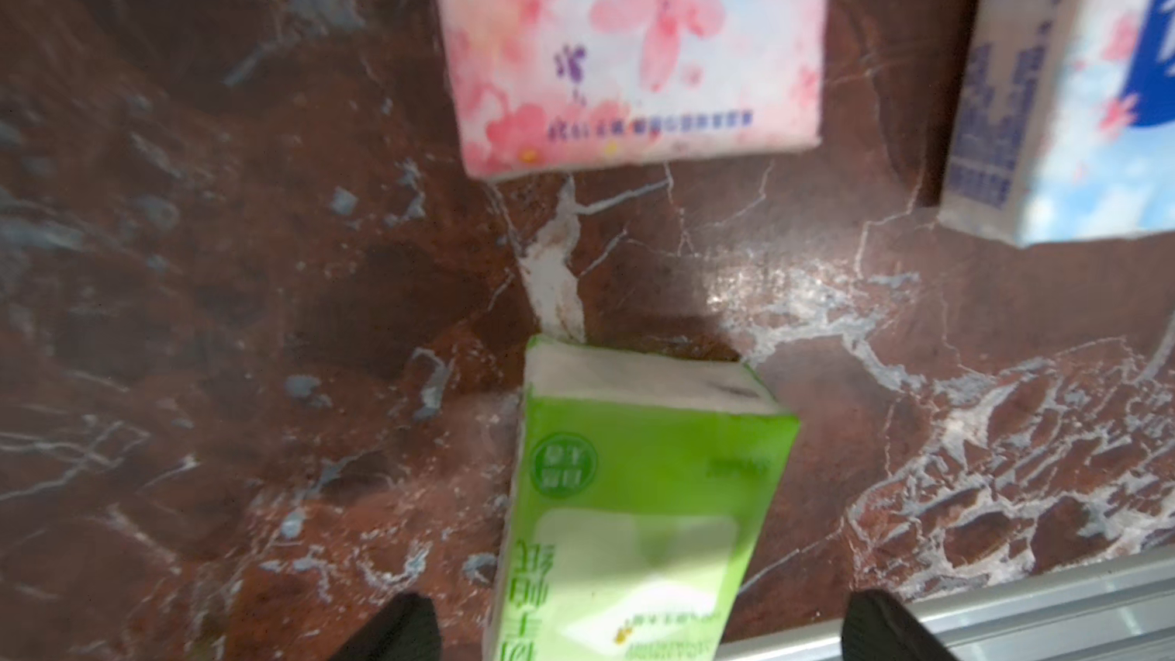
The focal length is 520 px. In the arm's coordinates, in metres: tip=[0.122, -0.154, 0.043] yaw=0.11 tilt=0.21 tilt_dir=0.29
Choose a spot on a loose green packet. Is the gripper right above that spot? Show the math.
Loose green packet: pixel (620, 506)
Spot straight below the gripper: (629, 580)
Gap right in the image ~ -0.001 m
Gap up in the image ~ 0.017 m
Image right, in the arm's axes = (cos(yaw), sin(yaw)) = (cos(0.11), sin(0.11)) = (0.994, 0.110)
Image up, in the arm's axes = (-sin(yaw), cos(yaw)) = (-0.110, 0.994)
Move = gap right * image right + gap up * image up = -0.001 * (0.994, 0.110) + 0.017 * (-0.110, 0.994) = (-0.003, 0.017) m
New position = tip + move = (0.122, -0.154) + (-0.003, 0.017) = (0.119, -0.137) m
Length of the move = sqrt((-0.003)**2 + 0.017**2) = 0.017 m
Lined up (within 0.02 m)? 0.017 < 0.02, so yes
